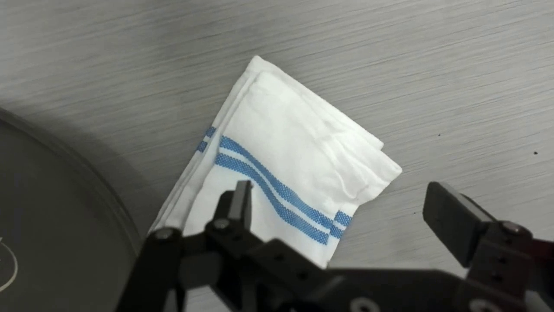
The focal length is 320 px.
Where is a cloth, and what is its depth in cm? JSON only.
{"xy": [283, 142], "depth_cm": 25.3}
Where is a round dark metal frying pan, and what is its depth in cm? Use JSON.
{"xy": [70, 239], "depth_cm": 27.8}
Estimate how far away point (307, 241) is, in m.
0.279
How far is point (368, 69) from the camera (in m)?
0.262
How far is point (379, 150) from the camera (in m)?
0.266
